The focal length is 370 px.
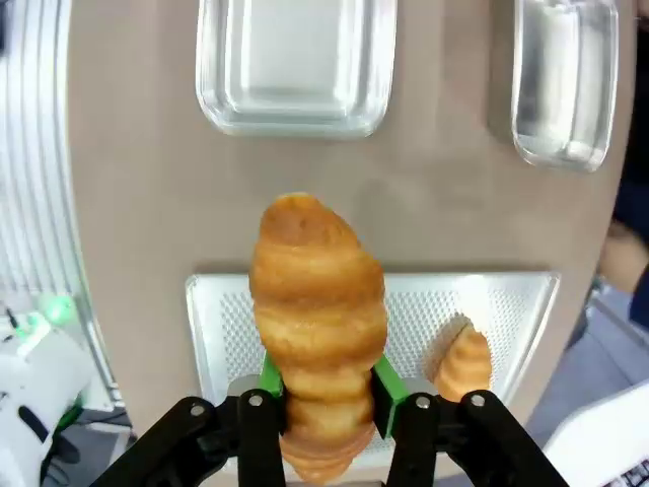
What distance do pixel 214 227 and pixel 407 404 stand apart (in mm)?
250

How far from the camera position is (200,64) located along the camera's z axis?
0.663 feet

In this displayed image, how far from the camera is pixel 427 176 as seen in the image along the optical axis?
31.7 centimetres

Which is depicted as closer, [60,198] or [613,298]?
[60,198]

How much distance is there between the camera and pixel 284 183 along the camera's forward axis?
303 mm

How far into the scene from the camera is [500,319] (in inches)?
15.64

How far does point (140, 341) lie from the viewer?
347mm

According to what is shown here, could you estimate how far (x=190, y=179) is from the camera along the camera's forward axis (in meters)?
0.290

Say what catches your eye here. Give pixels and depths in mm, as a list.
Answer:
- tray (508, 305): 391 mm
- croissant (318, 305): 106 mm

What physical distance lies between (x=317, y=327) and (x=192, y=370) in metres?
0.318

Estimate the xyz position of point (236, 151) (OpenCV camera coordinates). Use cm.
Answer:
(-7.2, -8.0, 28.7)

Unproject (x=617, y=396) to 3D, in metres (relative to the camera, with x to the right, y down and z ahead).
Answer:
(0.635, 0.317, 0.578)

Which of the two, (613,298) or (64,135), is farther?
(613,298)

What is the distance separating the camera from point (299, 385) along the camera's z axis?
10.9 cm

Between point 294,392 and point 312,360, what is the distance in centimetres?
1.4

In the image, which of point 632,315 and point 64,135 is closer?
point 64,135

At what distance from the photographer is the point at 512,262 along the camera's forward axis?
0.369 metres

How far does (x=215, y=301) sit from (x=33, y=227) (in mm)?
331
